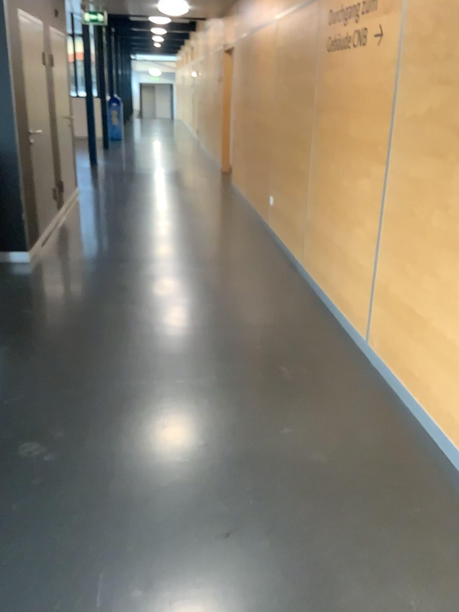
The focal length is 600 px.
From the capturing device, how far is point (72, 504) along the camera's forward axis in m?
2.19

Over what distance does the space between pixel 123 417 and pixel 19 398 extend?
0.55 m

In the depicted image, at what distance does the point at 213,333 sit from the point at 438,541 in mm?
1994

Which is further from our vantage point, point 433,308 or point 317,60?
point 317,60

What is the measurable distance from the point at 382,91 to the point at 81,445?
229 centimetres

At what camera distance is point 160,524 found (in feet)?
6.87

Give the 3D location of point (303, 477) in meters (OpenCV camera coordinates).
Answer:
(0.29, 0.67, 2.37)

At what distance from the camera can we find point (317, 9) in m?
4.84

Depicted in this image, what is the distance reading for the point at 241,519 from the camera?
213 centimetres

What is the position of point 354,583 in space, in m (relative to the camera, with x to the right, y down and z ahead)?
(0.38, 0.86, 1.86)

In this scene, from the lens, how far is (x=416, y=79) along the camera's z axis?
8.95 feet

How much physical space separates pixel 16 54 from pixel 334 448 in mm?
3779

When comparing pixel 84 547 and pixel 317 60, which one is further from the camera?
pixel 317 60

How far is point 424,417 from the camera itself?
107 inches

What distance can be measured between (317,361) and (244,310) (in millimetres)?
887

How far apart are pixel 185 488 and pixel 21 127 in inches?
138

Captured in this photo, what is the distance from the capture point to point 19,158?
4668 mm

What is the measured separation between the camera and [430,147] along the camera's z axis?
2600mm

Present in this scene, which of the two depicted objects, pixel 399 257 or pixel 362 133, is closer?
pixel 399 257

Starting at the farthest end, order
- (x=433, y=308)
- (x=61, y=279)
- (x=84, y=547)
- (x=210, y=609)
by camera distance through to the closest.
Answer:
(x=61, y=279)
(x=433, y=308)
(x=84, y=547)
(x=210, y=609)

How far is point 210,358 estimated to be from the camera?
134 inches

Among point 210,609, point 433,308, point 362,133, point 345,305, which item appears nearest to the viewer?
point 210,609

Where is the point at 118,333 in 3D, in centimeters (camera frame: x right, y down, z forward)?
(-68, 17, 370)
